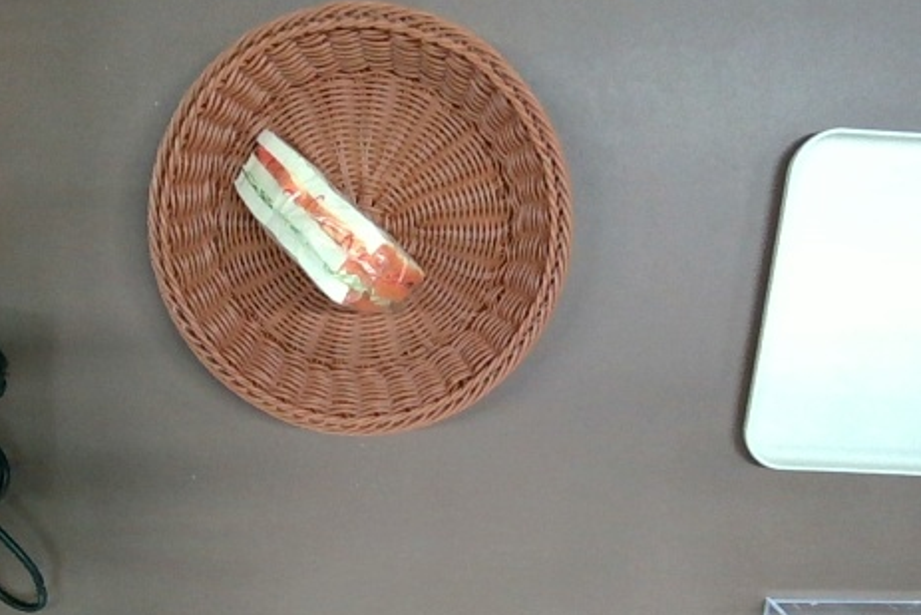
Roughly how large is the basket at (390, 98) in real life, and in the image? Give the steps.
Real size ~ 29.3 cm
Edge pixels: (360, 2), (360, 432)
Apparent size = 432 - 2 = 430 px
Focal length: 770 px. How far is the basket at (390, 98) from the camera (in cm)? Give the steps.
Distance = focal length * real size / apparent size = 770 * 29.3 / 430 = 52.5 cm
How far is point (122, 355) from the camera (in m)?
0.609
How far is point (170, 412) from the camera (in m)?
0.620
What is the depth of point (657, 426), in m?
0.627
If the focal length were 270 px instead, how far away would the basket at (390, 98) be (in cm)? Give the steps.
Distance = focal length * real size / apparent size = 270 * 29.3 / 430 = 18.4 cm
